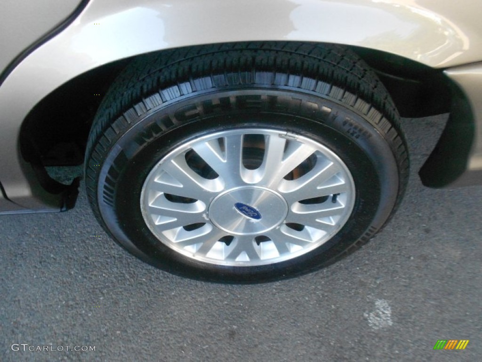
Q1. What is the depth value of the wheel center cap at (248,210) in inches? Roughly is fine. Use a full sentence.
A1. The distance from the camera to the wheel center cap at (248,210) is 53 in.

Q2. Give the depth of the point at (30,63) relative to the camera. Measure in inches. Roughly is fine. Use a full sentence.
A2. Judging by eye, the point at (30,63) is 44 in from the camera.

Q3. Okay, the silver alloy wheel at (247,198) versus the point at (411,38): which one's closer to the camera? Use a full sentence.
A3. Of the point at (411,38) and the silver alloy wheel at (247,198), the one nearer the lens is the point at (411,38).

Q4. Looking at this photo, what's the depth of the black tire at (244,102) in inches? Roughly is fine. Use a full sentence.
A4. The distance between the lens and the black tire at (244,102) is 46 in.

